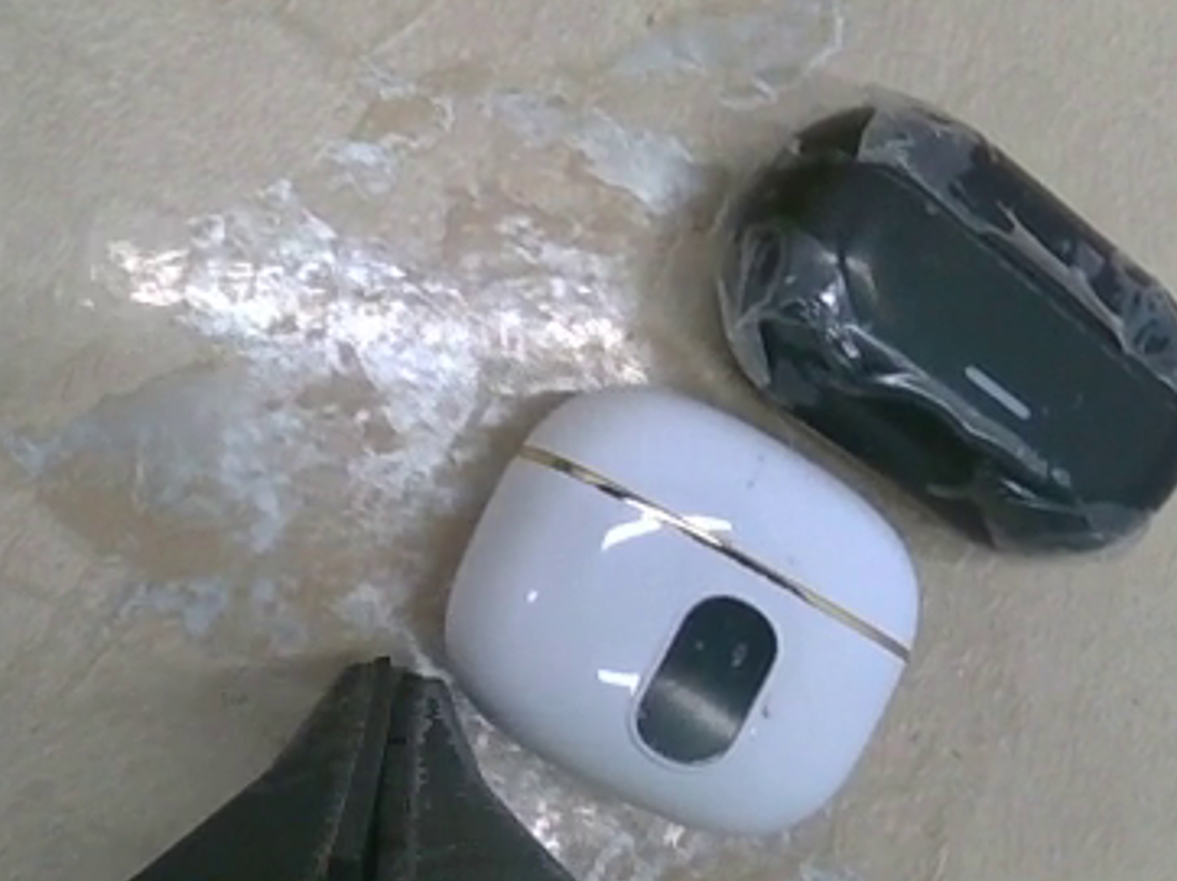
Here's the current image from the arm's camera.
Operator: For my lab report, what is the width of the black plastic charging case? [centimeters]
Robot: 3.7
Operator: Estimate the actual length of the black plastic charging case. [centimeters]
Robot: 6.4
